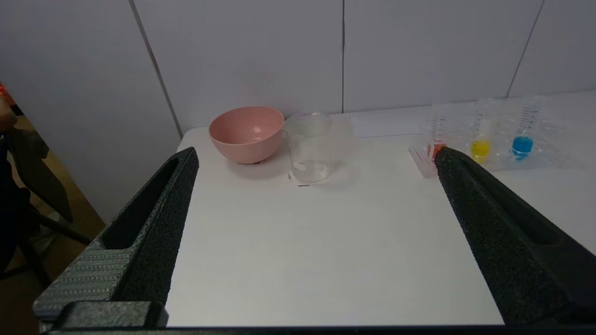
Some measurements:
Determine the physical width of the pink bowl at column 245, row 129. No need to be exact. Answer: 14 cm
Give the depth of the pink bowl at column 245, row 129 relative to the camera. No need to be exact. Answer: 64 cm
